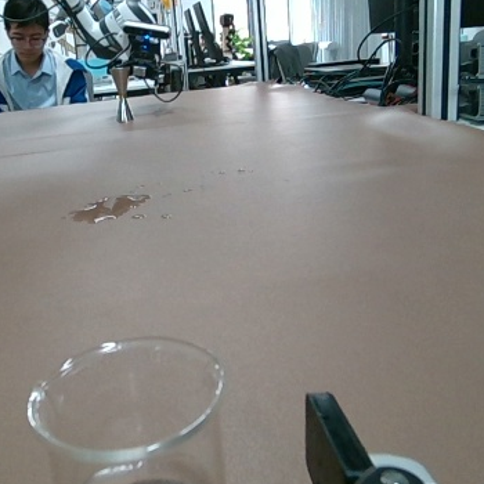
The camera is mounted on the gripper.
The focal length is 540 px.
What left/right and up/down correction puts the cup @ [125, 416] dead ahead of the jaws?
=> left by 9 millimeters, down by 9 millimeters
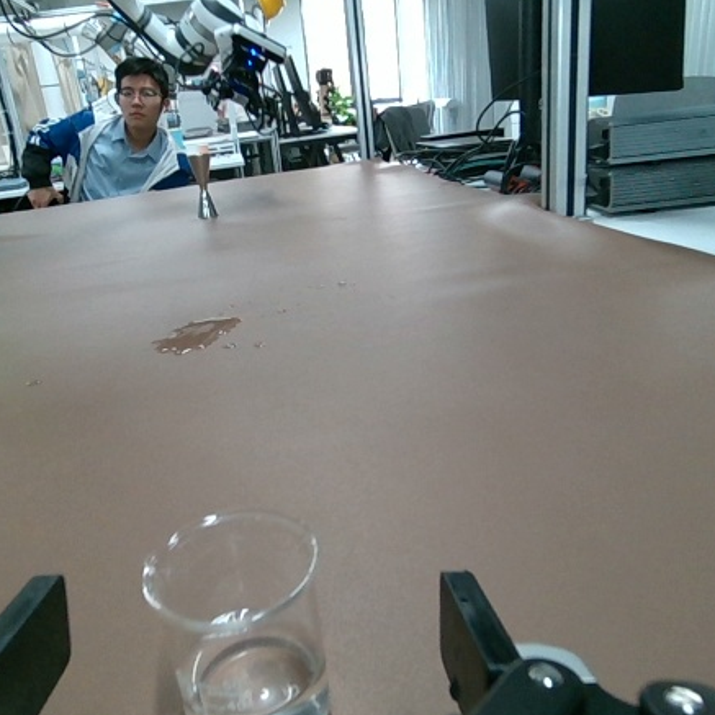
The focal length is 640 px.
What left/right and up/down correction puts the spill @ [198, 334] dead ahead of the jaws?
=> left by 73 millimeters, up by 27 millimeters
